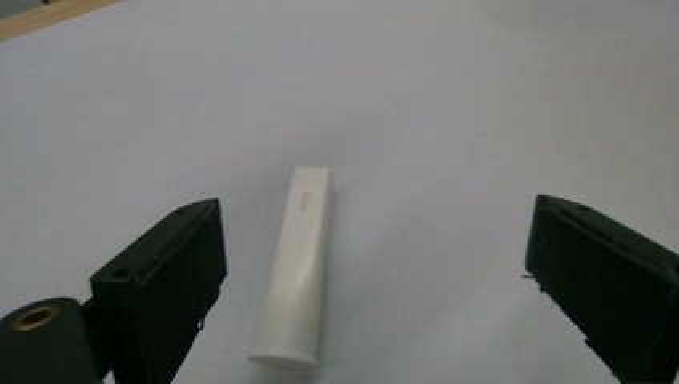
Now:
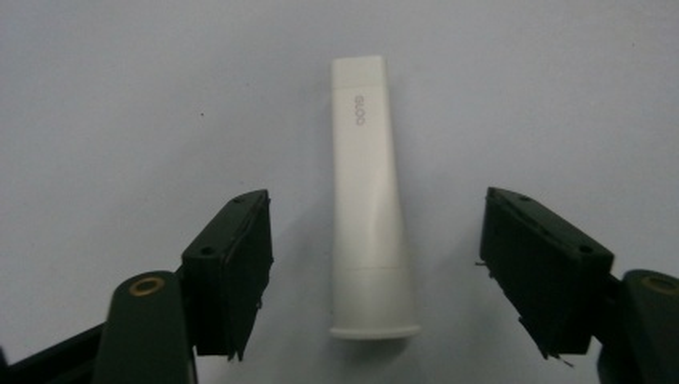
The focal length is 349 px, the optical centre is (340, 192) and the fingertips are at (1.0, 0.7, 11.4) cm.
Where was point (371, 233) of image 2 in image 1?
[296, 286]
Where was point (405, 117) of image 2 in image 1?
[345, 213]
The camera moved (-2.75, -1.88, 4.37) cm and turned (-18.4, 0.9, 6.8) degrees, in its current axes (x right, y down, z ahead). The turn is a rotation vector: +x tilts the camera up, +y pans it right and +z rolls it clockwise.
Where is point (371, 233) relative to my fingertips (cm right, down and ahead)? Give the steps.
In image 1: (296, 286)
Lens distortion: small
Corrected for the turn = (296, 286) rotated by (18.4, -0.9, -6.8) degrees = (297, 177)
Disparity in x = 297 − 371 = -74 px
Pixels from centre = 297 − 340 = -43 px
Depth = (focal length × move right − pixels from centre × move ahead) / disparity = (349 × (-2.75) − (-43) × 4.37) / (-74) = (-959.75 − (-187.91)) / (-74) = -771.84 / (-74) = 10.4 cm
Right of the camera = (x − centre x) × depth / focal length = (371 − 340) × 10.4 / 349 = 0.9 cm
Down from the camera = (y − centre y) × depth / focal length = (233 − 192) × 10.4 / 349 = 1.2 cm
From the fingertips = (right, down, depth) − fingertips = (0.9, 1.2, 10.4) − (1.0, 0.7, 11.4) = (-0.1, 0.5, -1.0) cm
Between the fingers? yes
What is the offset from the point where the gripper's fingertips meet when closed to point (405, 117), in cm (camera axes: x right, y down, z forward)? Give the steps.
In image 1: (345, 213)
Lens distortion: small
Corrected for the turn = (345, 213) rotated by (18.4, -0.9, -6.8) degrees = (335, 99)
Disparity in x = 335 − 405 = -70 px
Pixels from centre = 335 − 340 = -5 px
Depth = (focal length × move right − pixels from centre × move ahead) / disparity = (349 × (-2.75) − (-5) × 4.37) / (-70) = (-959.75 − (-21.85)) / (-70) = -937.9 / (-70) = 13.4 cm
Right of the camera = (x − centre x) × depth / focal length = (405 − 340) × 13.4 / 349 = 2.5 cm
Down from the camera = (y − centre y) × depth / focal length = (117 − 192) × 13.4 / 349 = -2.9 cm
From the fingertips = (right, down, depth) − fingertips = (2.5, -2.9, 13.4) − (1.0, 0.7, 11.4) = (1.5, -3.6, 2.0) cm
Between the fingers? no
